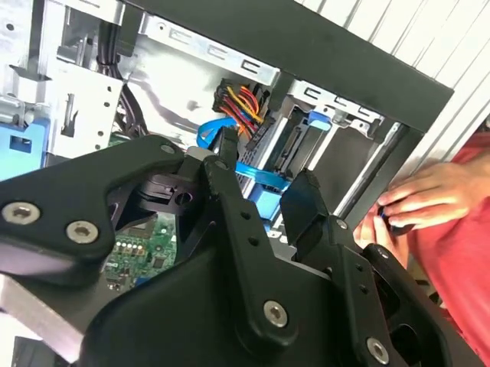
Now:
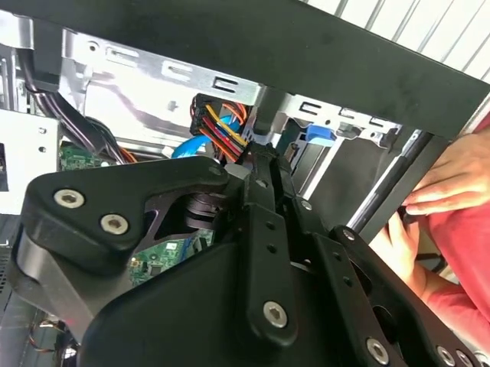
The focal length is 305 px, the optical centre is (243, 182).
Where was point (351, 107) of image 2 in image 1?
[344, 96]
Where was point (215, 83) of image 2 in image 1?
[243, 65]
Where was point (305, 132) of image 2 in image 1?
[307, 117]
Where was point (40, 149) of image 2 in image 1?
[105, 104]
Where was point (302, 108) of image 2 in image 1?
[306, 93]
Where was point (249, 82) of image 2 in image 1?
[268, 67]
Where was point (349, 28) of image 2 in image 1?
[343, 32]
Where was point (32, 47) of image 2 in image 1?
[120, 24]
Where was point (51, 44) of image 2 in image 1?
[133, 22]
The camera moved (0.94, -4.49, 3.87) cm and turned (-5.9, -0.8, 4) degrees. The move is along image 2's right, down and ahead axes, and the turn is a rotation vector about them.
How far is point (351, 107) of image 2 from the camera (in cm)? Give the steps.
In image 1: (344, 96)
Lens distortion: small
Without the rotation = (344, 96) rotated by (5.9, 0.8, -4) degrees = (345, 53)
Disparity in y = 53 − 107 = -54 px
Pixels from centre = 53 − 182 = -129 px
Depth = (focal length × move down − pixels from centre × move ahead) ÷ disparity = (305 × (-4.49) − (-129) × 3.87) ÷ (-54) = (-1369.45 − (-499.23)) ÷ (-54) = -870.22 ÷ (-54) = 16.1 cm
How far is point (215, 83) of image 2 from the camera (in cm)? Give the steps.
In image 1: (243, 65)
Lens distortion: small
Without the rotation = (243, 65) rotated by (5.9, 0.8, -4) degrees = (238, 28)
Disparity in y = 28 − 83 = -55 px
Pixels from centre = 28 − 182 = -154 px
Depth = (focal length × move down − pixels from centre × move ahead) ÷ disparity = (305 × (-4.49) − (-154) × 3.87) ÷ (-55) = (-1369.45 − (-595.98)) ÷ (-55) = -773.47 ÷ (-55) = 14.1 cm
